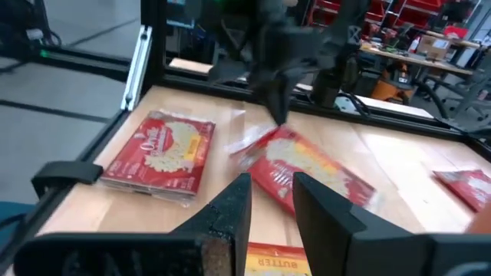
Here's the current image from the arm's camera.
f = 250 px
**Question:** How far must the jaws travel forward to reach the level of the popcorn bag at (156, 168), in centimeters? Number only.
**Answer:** 15

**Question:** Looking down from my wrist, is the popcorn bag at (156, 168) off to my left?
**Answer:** Yes.

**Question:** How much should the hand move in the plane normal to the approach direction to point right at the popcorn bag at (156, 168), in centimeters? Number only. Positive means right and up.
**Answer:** (-11, -7)

